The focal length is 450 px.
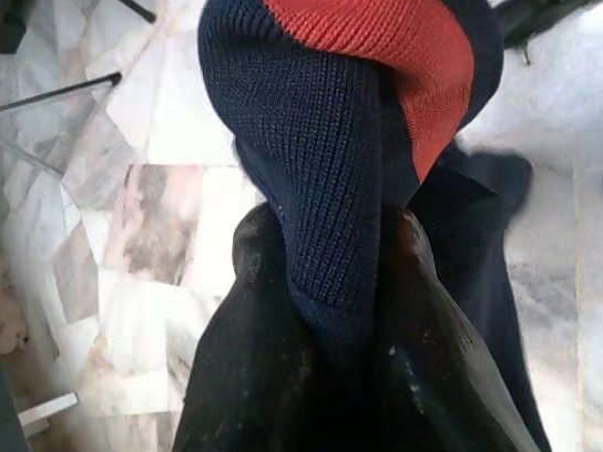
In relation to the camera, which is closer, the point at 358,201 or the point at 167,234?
the point at 358,201

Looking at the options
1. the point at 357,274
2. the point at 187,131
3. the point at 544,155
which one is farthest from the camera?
the point at 187,131

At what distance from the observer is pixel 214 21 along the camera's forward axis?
0.209 ft

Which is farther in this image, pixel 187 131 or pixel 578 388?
pixel 187 131

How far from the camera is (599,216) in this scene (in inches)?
24.23

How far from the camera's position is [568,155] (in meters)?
0.628

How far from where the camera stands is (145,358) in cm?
118.3

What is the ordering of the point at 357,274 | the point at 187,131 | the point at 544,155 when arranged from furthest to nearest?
the point at 187,131 > the point at 544,155 > the point at 357,274

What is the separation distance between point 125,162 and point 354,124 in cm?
119.8

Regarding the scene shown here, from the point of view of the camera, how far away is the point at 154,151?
43.05 inches

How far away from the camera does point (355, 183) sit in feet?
0.201

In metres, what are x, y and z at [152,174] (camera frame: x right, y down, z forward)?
(-0.373, -0.129, 1.105)

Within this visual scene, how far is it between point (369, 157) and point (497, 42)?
3.9cm

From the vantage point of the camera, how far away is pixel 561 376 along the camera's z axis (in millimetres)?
661

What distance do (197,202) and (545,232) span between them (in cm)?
70.8

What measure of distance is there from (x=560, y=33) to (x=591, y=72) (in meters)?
0.070

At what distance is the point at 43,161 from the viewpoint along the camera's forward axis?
137.3cm

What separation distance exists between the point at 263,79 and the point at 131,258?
1.202 meters

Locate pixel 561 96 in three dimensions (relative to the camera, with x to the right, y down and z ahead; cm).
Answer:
(36.6, -18.2, 62.5)

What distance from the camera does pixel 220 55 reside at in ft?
0.217

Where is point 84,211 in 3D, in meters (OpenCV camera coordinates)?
(-0.628, -0.043, 1.274)

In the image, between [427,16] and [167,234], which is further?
[167,234]
